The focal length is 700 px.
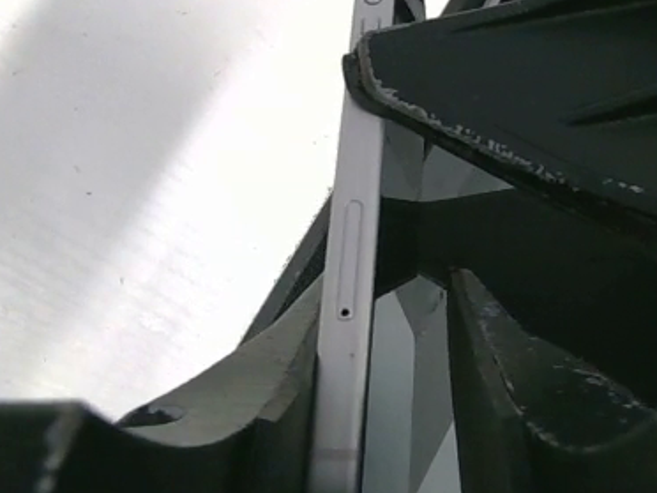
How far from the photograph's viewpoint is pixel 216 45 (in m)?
0.267

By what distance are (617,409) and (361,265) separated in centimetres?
5.1

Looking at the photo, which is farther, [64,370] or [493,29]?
[64,370]

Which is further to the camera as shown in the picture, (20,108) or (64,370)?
(64,370)

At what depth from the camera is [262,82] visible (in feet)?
0.932

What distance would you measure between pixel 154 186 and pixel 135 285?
38mm

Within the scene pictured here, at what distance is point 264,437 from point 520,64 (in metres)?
0.078

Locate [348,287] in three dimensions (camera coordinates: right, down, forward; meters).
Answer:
(0.004, 0.006, 0.113)

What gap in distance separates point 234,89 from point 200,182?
0.039 metres

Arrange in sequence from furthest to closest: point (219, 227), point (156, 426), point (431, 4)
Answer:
point (431, 4)
point (219, 227)
point (156, 426)

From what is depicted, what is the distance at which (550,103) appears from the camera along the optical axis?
110 millimetres

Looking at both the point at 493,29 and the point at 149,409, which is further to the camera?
the point at 493,29

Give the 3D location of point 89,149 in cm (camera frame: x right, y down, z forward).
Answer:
(-8.1, -3.4, 24.6)

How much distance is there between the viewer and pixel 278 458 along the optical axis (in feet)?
0.238

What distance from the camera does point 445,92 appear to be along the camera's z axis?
115 millimetres

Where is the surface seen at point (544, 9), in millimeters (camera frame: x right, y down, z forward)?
(38, -41, 115)

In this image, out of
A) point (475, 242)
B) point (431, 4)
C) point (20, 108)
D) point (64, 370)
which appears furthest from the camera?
point (431, 4)

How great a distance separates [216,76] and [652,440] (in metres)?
0.255

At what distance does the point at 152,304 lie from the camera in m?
0.275

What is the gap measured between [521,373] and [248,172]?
215 millimetres

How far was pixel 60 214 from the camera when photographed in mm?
245

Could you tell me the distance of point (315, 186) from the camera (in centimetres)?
31.5

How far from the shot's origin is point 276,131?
294mm
